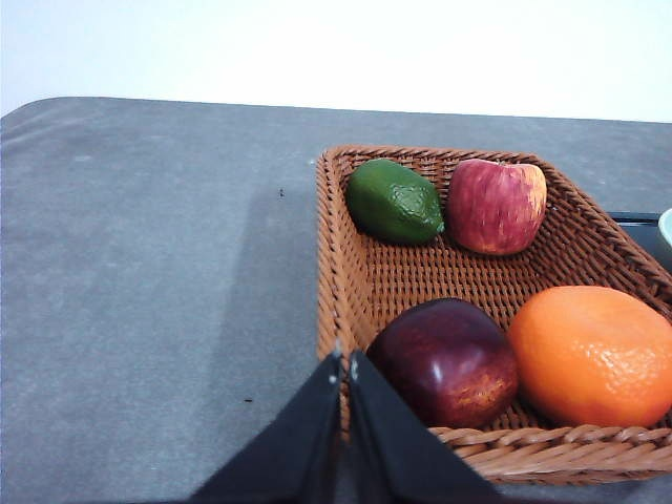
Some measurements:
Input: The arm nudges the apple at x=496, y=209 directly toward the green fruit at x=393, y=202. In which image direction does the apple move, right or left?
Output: left
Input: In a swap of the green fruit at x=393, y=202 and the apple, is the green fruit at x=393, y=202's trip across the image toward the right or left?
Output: right
